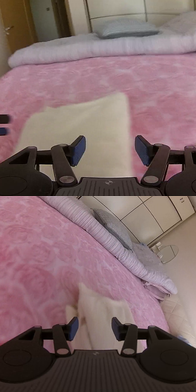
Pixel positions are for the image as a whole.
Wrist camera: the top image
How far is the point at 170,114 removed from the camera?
0.32 metres

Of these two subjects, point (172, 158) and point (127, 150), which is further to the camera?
point (127, 150)

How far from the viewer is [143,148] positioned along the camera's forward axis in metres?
0.10

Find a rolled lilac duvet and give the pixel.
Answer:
(109,47)

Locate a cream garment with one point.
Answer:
(80, 122)

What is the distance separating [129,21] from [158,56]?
13.82 inches

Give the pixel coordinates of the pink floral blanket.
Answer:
[176, 90]

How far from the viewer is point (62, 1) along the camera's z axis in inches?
85.64

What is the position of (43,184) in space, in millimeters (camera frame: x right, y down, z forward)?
(-24, 37, 50)

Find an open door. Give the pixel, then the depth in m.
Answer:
[11, 15], 1.288 m

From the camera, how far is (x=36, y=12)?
2299mm

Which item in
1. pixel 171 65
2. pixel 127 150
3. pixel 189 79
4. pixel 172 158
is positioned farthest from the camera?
pixel 171 65

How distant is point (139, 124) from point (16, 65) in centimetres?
111.6

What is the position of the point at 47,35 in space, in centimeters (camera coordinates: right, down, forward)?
(-102.3, -124.7, 249.6)

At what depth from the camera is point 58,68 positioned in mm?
794

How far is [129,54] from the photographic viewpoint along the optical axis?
76.3 cm

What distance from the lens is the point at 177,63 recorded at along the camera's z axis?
58.7 cm

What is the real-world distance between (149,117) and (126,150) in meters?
0.14

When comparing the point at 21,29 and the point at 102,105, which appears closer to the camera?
the point at 102,105

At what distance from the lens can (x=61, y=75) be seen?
0.70m

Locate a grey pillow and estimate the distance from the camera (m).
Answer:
[124,28], 0.791 m

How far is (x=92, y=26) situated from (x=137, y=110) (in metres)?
1.94
